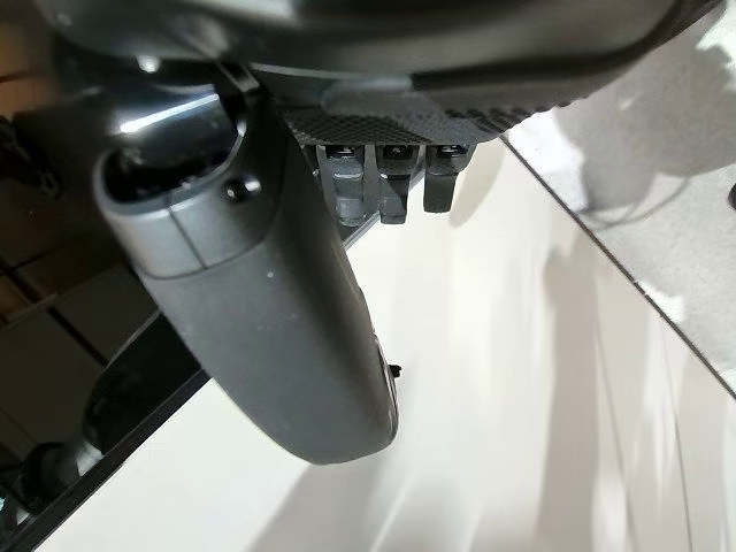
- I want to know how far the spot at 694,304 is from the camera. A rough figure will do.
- Looking through the camera, the spot at 694,304 is about 49 cm away.
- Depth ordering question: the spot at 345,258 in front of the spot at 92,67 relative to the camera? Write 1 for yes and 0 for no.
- 0
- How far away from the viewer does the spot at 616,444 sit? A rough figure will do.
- Along the camera's viewing axis, the spot at 616,444 is 30 cm out.
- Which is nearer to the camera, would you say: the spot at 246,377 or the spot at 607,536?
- Comparing the spot at 246,377 with the spot at 607,536, the nearer to the camera is the spot at 246,377.
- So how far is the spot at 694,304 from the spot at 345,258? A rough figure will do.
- The direct distance between the spot at 694,304 and the spot at 345,258 works out to 63 cm.
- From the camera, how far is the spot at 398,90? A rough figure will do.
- The camera sees the spot at 398,90 at a depth of 5 cm.
